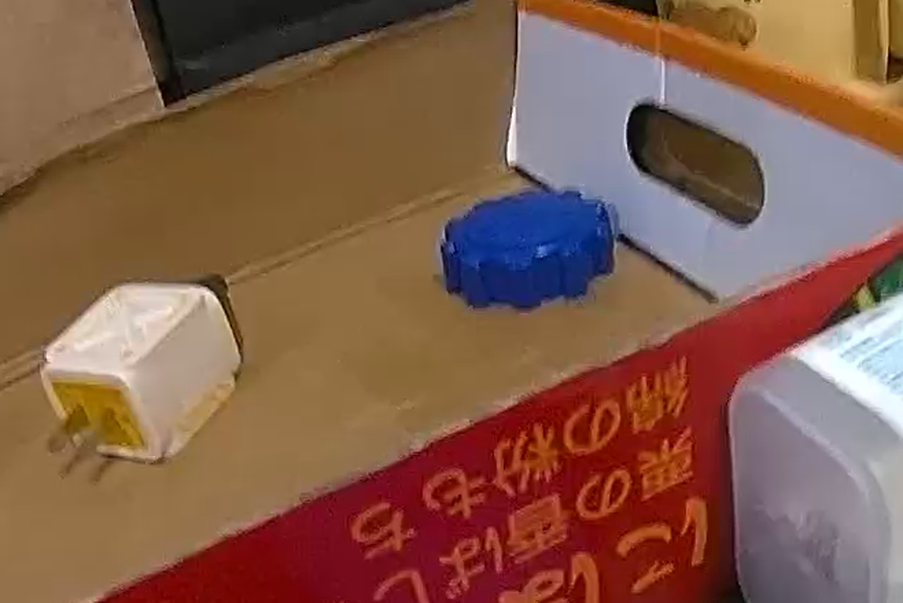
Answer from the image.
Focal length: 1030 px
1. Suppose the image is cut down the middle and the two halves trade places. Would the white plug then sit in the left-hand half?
no
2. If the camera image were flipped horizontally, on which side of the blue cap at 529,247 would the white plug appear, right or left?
right
